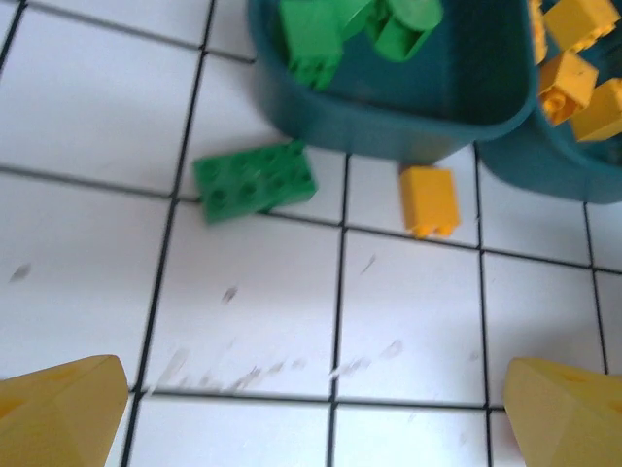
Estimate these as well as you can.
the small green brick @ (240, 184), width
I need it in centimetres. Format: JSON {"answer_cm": 3.2}
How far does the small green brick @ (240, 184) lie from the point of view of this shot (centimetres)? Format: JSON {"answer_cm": 20.3}
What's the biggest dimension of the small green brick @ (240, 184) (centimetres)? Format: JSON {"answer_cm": 6.0}
